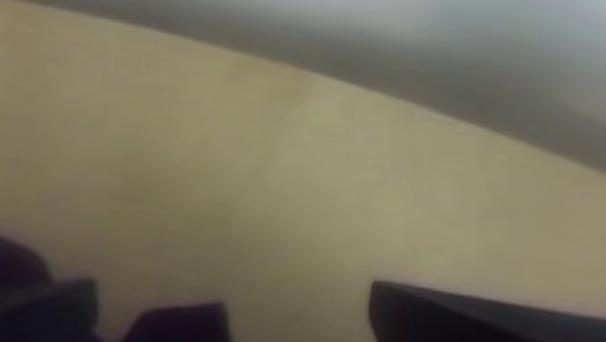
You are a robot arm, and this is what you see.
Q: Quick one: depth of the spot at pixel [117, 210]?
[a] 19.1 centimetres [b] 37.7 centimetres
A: [a] 19.1 centimetres
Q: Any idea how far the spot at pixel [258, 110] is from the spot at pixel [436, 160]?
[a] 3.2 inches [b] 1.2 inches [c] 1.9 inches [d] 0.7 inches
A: [a] 3.2 inches
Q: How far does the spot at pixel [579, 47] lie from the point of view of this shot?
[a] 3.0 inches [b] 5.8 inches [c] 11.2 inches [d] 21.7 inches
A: [c] 11.2 inches
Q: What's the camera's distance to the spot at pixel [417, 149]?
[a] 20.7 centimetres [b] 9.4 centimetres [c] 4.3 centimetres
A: [a] 20.7 centimetres
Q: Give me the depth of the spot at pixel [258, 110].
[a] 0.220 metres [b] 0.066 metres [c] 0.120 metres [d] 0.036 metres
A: [a] 0.220 metres
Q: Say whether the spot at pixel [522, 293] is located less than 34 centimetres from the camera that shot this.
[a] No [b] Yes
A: [b] Yes
